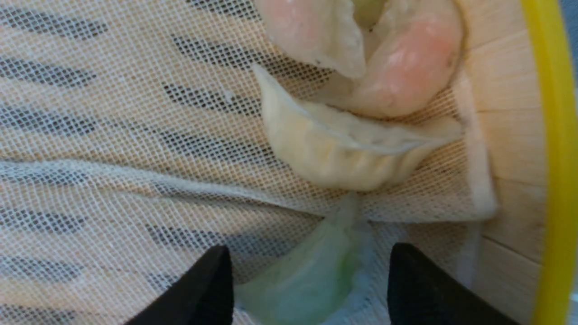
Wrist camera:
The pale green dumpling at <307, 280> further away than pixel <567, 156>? Yes.
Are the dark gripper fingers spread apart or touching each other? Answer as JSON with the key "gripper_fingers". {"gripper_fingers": "spread apart"}
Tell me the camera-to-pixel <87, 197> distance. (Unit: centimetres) Roughly 12 cm.
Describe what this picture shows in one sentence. Pinkish, cream and pale green dumpling-like pieces sit on a woven cloth inside a container with a yellow rim, with dark gripper fingers at the bottom edge.
